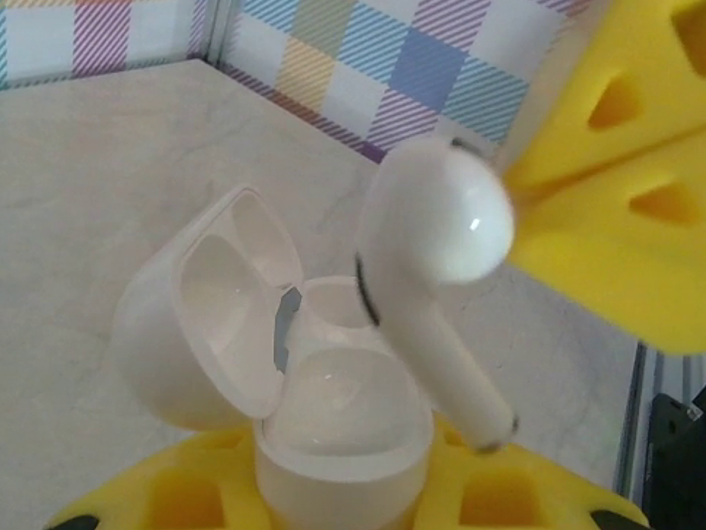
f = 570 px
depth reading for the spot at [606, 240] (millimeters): 59
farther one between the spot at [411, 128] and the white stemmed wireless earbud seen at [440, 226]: spot at [411, 128]
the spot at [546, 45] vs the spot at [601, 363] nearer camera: spot at [601, 363]
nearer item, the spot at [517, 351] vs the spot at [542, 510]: spot at [542, 510]
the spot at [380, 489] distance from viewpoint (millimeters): 58
